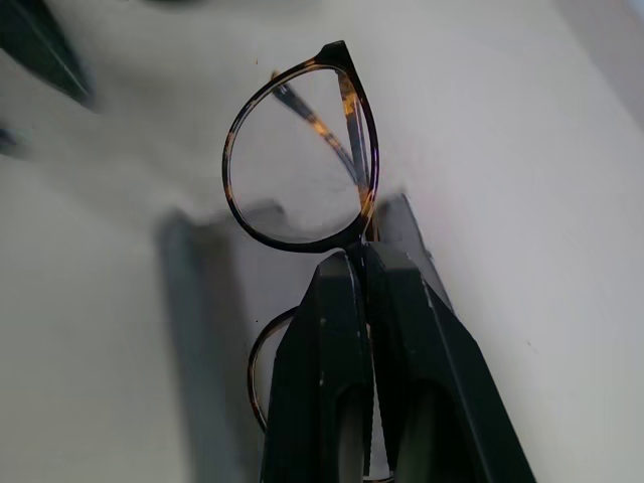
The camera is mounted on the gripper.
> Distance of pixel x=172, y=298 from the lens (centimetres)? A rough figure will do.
17 centimetres from the camera.
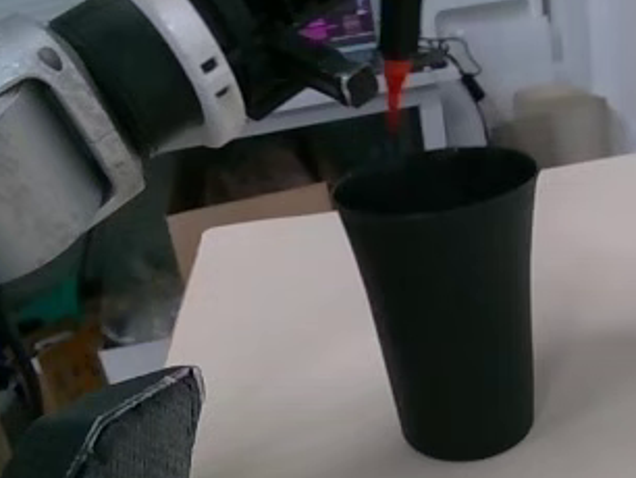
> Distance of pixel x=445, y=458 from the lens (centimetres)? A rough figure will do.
33 centimetres from the camera.
